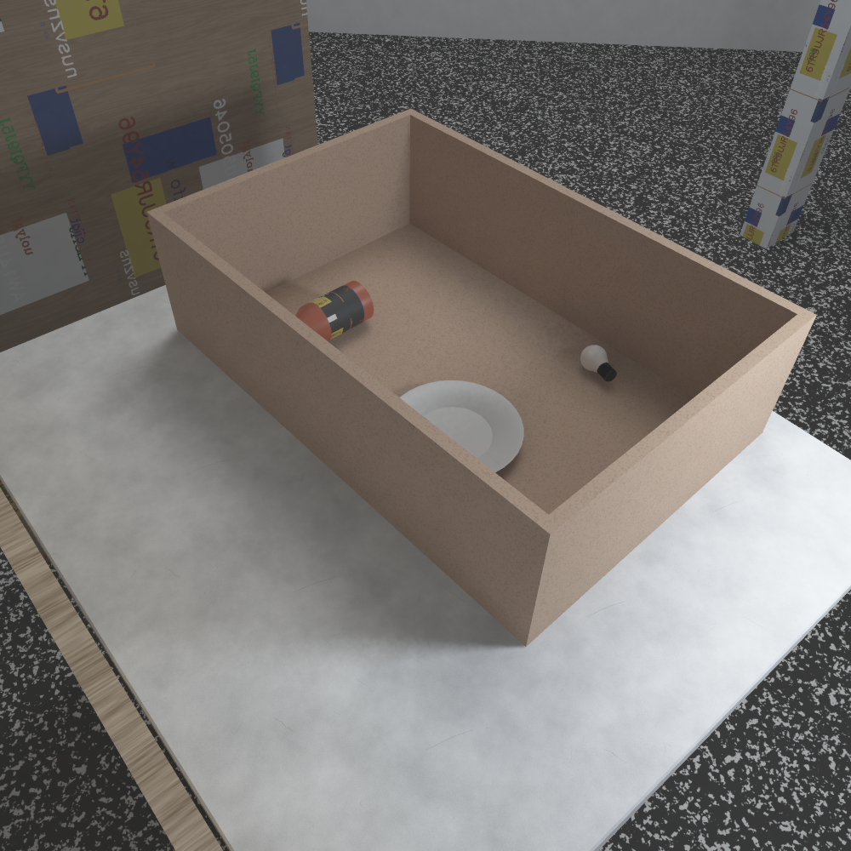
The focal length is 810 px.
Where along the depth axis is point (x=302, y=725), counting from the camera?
Its depth is about 26.7 inches.

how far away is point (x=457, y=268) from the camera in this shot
The camera is 44.6 inches from point (x=457, y=268).

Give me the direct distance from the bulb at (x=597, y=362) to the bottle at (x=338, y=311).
About 12.6 inches.

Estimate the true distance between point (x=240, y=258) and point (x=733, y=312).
I'd say 23.3 inches.

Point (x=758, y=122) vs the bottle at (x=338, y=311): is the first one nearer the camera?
No

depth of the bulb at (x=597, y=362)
Somewhere near 37.9 inches.

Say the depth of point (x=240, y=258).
The camera is 40.3 inches from point (x=240, y=258).

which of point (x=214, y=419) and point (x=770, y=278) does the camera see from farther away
Point (x=770, y=278) lies farther out.

